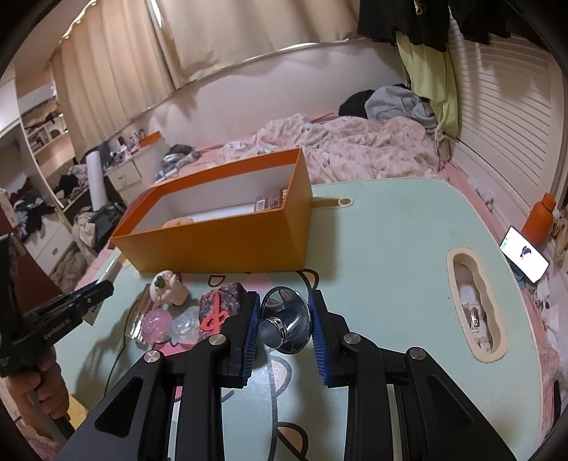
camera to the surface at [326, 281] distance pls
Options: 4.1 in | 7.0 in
7.0 in

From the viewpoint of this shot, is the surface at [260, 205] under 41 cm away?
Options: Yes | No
Yes

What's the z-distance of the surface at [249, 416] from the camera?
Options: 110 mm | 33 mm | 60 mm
110 mm

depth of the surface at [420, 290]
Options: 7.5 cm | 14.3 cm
14.3 cm

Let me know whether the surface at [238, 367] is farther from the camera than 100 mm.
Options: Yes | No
No

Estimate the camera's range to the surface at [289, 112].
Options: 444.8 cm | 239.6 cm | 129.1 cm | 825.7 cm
129.1 cm

